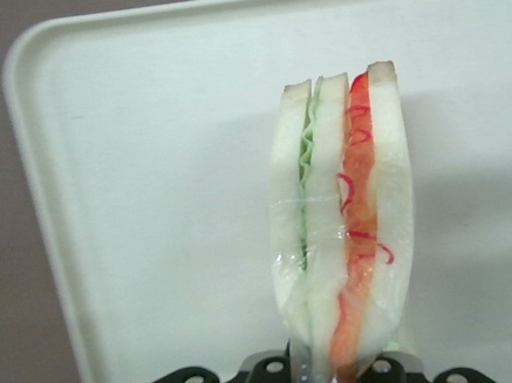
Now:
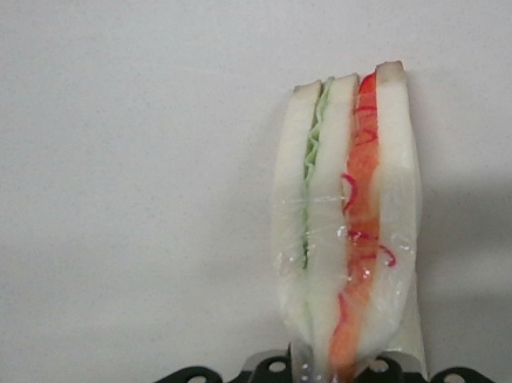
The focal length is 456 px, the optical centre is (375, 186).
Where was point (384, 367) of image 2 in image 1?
on the gripper
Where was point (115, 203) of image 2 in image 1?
[221, 218]
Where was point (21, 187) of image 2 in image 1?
[147, 208]
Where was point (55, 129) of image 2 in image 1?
[174, 161]
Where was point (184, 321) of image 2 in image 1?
[275, 310]
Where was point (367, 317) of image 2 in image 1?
moved
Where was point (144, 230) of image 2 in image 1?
[244, 239]
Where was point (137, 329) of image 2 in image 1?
[238, 318]
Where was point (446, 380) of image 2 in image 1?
on the gripper
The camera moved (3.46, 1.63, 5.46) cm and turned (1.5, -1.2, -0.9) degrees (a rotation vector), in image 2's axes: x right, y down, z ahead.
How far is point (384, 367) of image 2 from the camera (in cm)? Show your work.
Same point in image 1: it moves with the camera, so can't triangulate
Depth ≈ 11.7 cm
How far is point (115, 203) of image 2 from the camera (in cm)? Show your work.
Same point in image 1: (221, 218)
Lens distortion: small
Corrected for the turn = (221, 218) rotated by (-1.5, 1.2, 0.9) degrees = (231, 227)
Disparity in x = 231 − 115 = 116 px
Pixels from centre = 231 − 375 = -144 px
Depth = (focal length × move right − pixels from centre × move ahead) ÷ disparity = (456 × 3.46 − (-144) × 5.46) ÷ 116 = (1577.76 − (-786.24)) ÷ 116 = 2364 ÷ 116 = 20.4 cm
